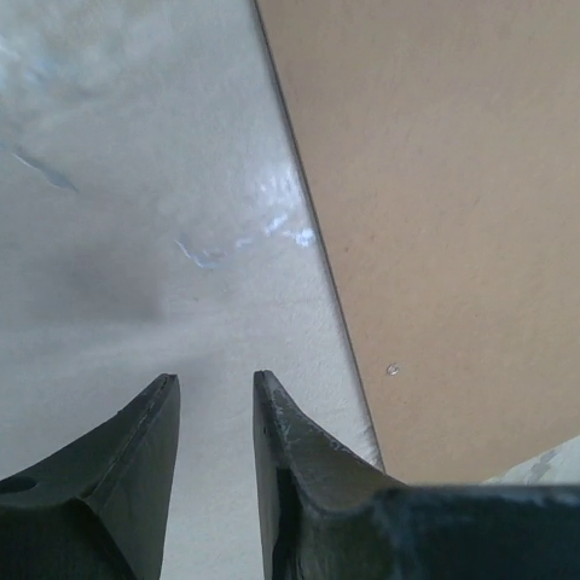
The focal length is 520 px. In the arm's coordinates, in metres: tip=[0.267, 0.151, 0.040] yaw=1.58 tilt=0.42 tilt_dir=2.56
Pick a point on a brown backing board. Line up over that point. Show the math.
Brown backing board: at (523, 129)
Where the gripper would land: (200, 331)
Error right in the picture ≈ 0.106 m
Error up in the picture ≈ 0.061 m
Picture right, in the arm's axes = (cos(yaw), sin(yaw)) = (cos(1.58), sin(1.58)) = (-0.009, 1.000)
Picture up, in the arm's axes = (-sin(yaw), cos(yaw)) = (-1.000, -0.009)
Move = error right × picture right + error up × picture up = 0.106 × (-0.009, 1.000) + 0.061 × (-1.000, -0.009) = (-0.062, 0.105) m
Target = tip + move = (0.267, 0.151) + (-0.062, 0.105) = (0.205, 0.256) m
Distance to move = √((-0.062)² + 0.105²) = 0.122 m
Lined up before the move (within 0.02 m)? 0.122 ≥ 0.02, so no
